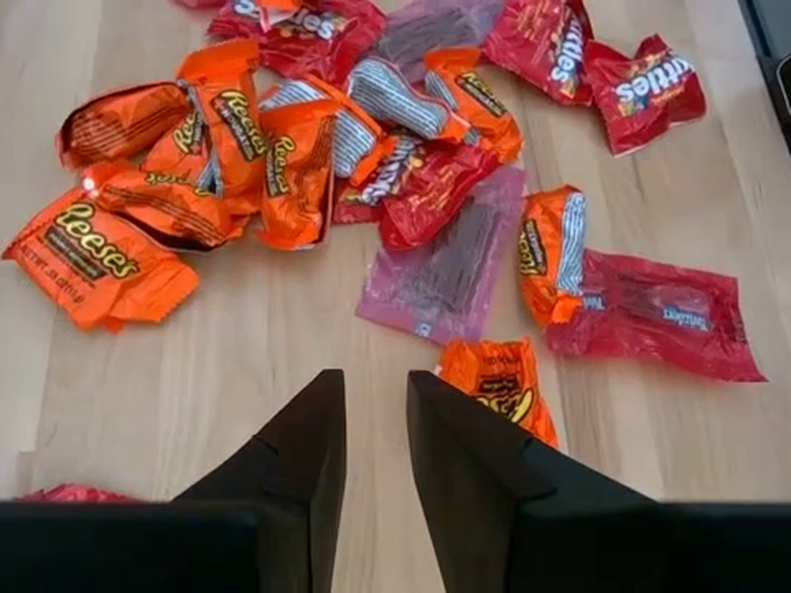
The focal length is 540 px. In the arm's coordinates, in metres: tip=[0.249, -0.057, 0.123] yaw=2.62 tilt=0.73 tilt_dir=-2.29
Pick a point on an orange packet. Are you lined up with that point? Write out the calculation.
Orange packet: at (505, 382)
Where the gripper would land if lowered vertically: (310, 453)
Gap right in the image ≈ 0.083 m
Gap up in the image ≈ 0.029 m
Image right, in the arm's axes = (cos(yaw), sin(yaw)) = (cos(2.62), sin(2.62)) = (-0.867, 0.498)
Image up, in the arm's axes = (-sin(yaw), cos(yaw)) = (-0.498, -0.867)
Move = gap right × image right + gap up × image up = 0.083 × (-0.867, 0.498) + 0.029 × (-0.498, -0.867) = (-0.086, 0.016) m
New position = tip + move = (0.249, -0.057) + (-0.086, 0.016) = (0.163, -0.041) m
Length of the move = √((-0.086)² + 0.016²) = 0.087 m
Lined up (within 0.02 m)? 0.087 ≥ 0.02, so no
